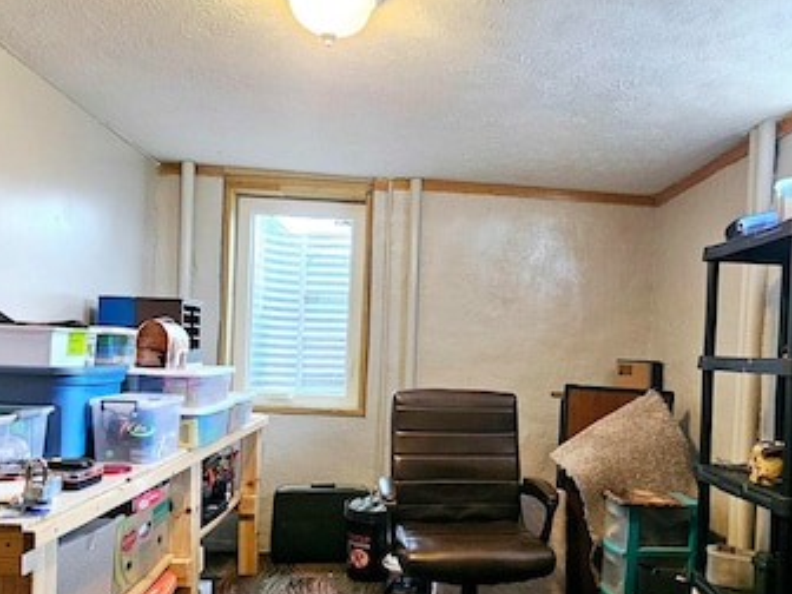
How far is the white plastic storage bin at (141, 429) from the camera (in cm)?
190.7
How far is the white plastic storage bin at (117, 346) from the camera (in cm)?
210.4
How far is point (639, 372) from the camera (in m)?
3.420
